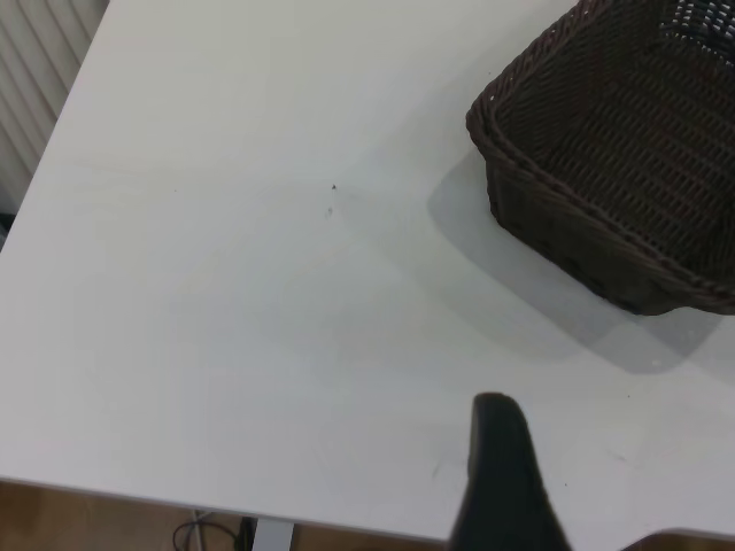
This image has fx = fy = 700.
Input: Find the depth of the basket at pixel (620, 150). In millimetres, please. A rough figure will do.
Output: 507 mm.
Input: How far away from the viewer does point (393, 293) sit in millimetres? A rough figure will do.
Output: 446 mm.
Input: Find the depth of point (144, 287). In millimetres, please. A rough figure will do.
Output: 443 mm.
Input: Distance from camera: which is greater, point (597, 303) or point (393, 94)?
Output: Point (393, 94).
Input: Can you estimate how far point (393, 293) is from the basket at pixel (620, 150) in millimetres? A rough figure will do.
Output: 202 mm.
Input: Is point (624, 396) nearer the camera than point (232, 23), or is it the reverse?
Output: Point (624, 396).
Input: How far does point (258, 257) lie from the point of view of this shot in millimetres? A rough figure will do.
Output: 457 mm.
